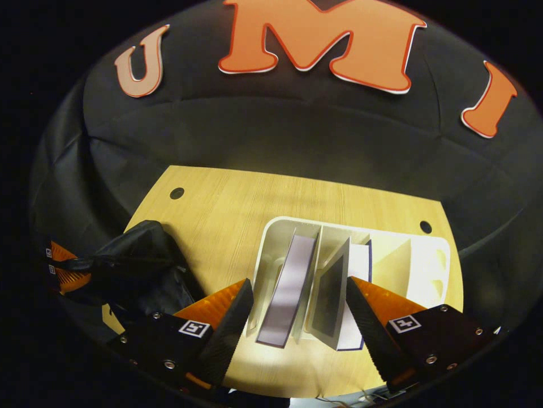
* **depth at pixel [173, 311] (cm):** 29
* **less depth (pixel [198, 128] vs pixel [141, 197]):** pixel [198, 128]
* **more distant: pixel [171, 94] or pixel [173, 199]:** pixel [173, 199]
* **nearest pick (pixel [186, 238], pixel [223, 157]):** pixel [186, 238]
